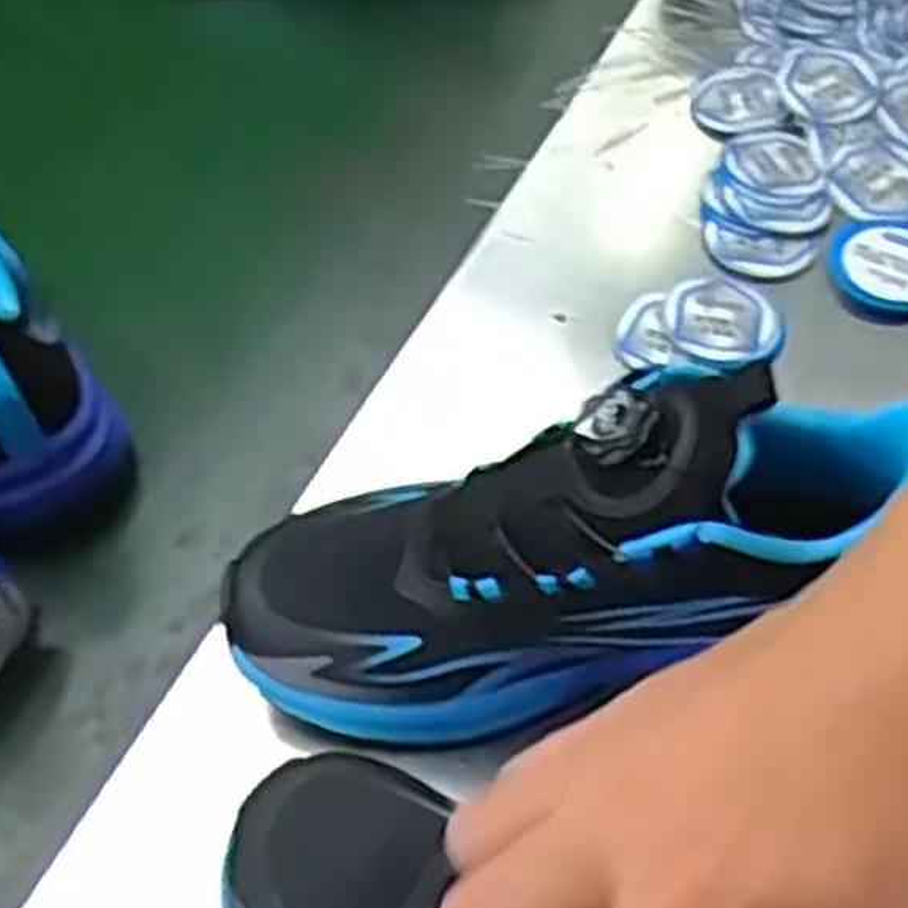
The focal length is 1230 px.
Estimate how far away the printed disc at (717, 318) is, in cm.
52.1
